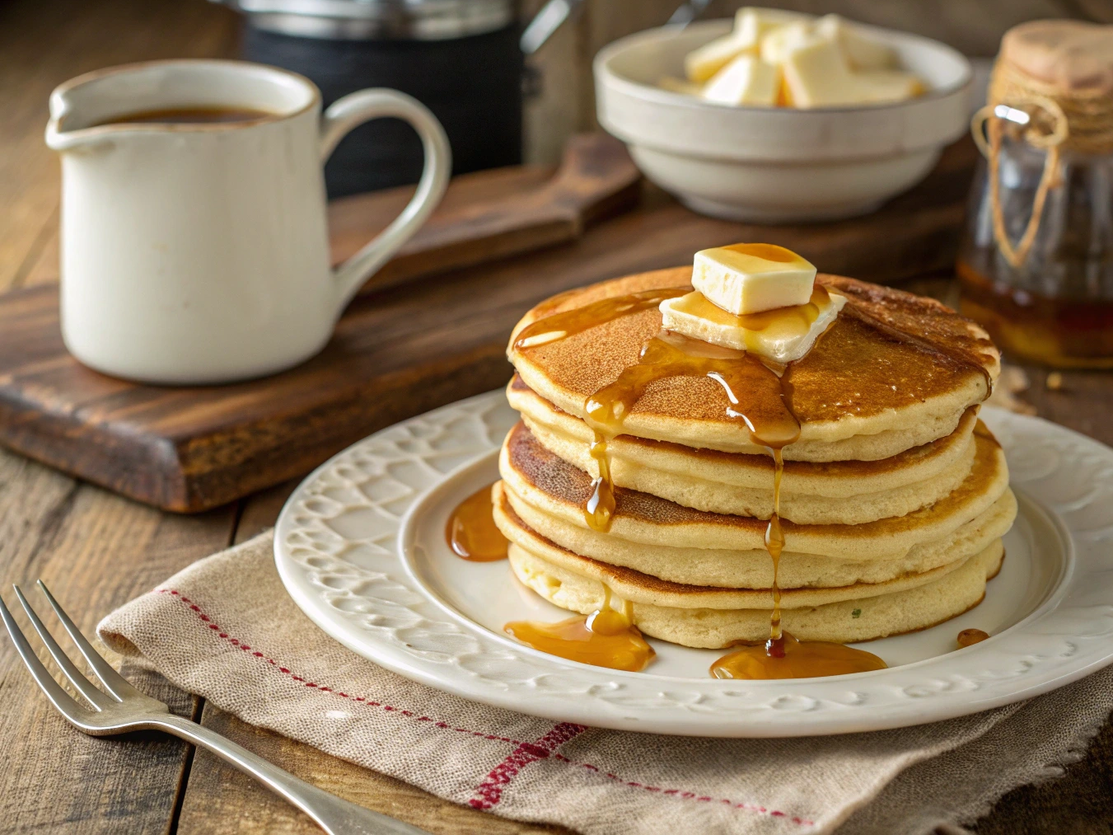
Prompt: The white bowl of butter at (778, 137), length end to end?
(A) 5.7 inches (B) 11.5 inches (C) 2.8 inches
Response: A

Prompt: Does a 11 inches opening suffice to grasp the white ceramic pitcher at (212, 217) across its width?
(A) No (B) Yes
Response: B

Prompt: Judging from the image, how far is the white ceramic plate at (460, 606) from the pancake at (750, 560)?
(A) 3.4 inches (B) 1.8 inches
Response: A

